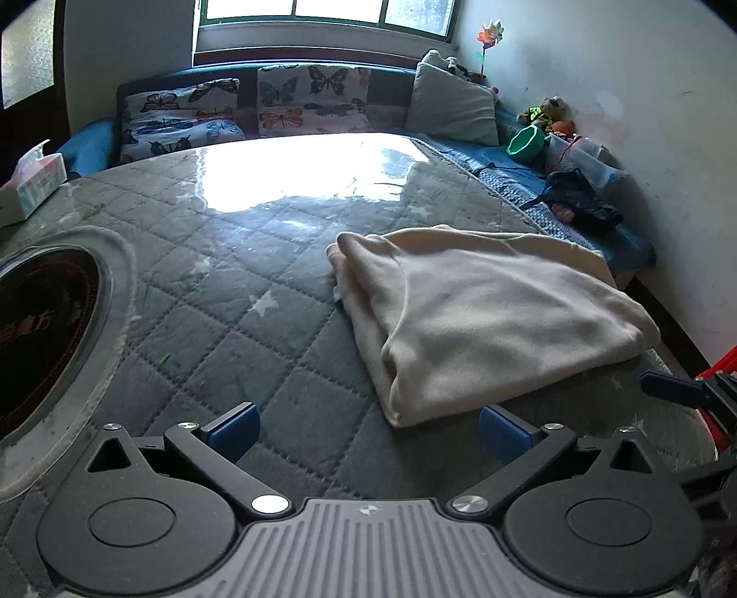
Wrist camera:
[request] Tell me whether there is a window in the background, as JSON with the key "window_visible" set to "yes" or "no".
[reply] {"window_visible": "yes"}
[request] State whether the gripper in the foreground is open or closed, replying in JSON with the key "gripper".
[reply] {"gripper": "open"}
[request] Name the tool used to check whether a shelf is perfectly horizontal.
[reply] A spirit level.
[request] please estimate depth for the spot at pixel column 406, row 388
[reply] 17.4 cm
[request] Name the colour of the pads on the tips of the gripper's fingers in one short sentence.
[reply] The pads on the fingertips are blue.
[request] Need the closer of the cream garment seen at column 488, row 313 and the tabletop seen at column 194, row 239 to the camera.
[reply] the cream garment
